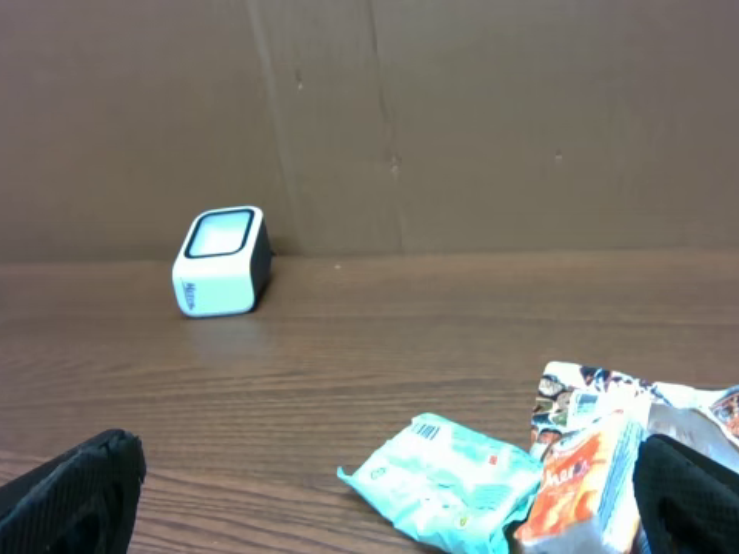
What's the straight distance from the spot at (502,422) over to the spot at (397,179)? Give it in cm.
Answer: 35.7
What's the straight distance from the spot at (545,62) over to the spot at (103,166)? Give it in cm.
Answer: 63.2
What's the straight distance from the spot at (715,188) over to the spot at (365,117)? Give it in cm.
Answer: 40.1
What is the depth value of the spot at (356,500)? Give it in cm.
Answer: 31.4
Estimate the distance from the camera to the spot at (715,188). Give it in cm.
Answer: 52.0
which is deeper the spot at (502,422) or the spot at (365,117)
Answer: spot at (365,117)
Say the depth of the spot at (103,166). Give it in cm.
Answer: 76.0
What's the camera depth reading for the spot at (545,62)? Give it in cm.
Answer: 51.8
